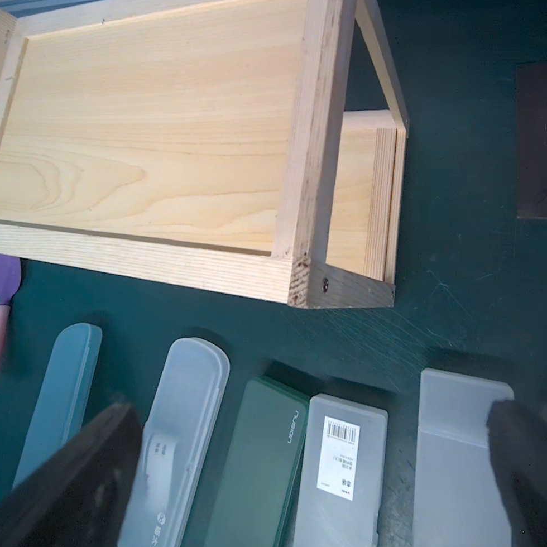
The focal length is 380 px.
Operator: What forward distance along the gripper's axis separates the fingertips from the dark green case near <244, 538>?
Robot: Roughly 128 mm ahead of the tips.
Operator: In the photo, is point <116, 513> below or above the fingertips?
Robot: In the photo, point <116, 513> is below the fingertips.
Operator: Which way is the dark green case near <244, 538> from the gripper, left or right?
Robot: It's left for the dark green case near <244, 538>.
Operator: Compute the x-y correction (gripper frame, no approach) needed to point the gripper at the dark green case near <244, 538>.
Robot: It's 57 mm left and 317 mm down in the gripper's frame.
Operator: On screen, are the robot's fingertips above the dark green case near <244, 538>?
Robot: Yes.
